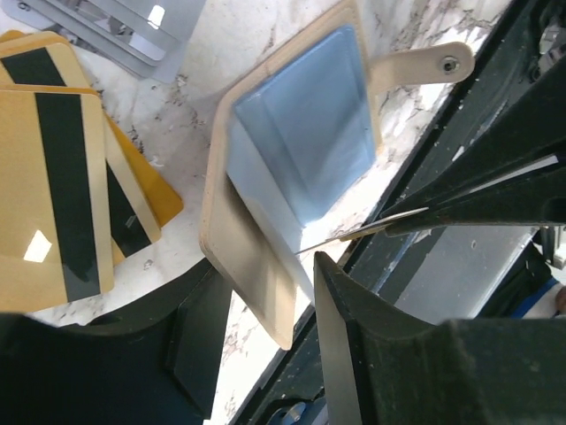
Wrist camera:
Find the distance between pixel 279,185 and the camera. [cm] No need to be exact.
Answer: roughly 18 cm
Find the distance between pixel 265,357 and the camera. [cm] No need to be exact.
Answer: roughly 28 cm
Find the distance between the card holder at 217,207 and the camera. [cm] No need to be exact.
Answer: roughly 12 cm
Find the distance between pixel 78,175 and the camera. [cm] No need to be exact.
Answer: roughly 13 cm
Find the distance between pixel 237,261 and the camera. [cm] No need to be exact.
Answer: roughly 13 cm
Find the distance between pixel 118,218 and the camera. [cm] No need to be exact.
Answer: roughly 14 cm
